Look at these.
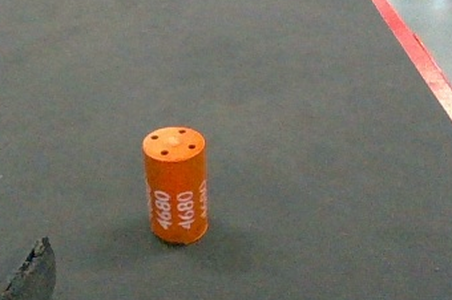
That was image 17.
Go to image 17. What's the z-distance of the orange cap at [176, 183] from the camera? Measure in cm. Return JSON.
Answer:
{"answer_cm": 36.7}
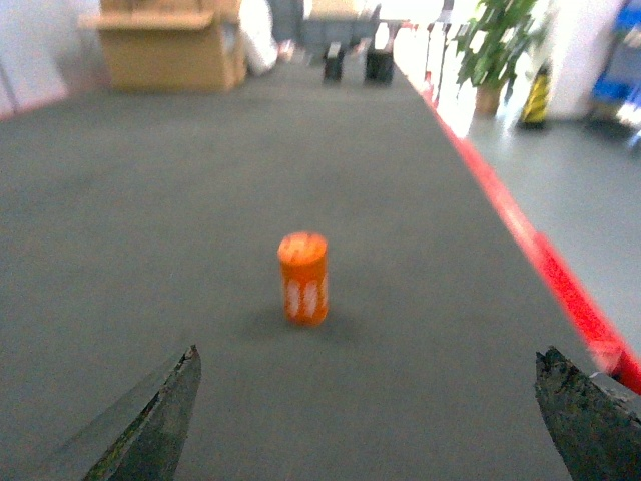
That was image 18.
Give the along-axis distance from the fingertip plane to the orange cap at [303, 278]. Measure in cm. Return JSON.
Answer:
{"answer_cm": 22.5}
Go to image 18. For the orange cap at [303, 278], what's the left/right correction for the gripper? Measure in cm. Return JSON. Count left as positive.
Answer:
{"left_cm": 3.4}
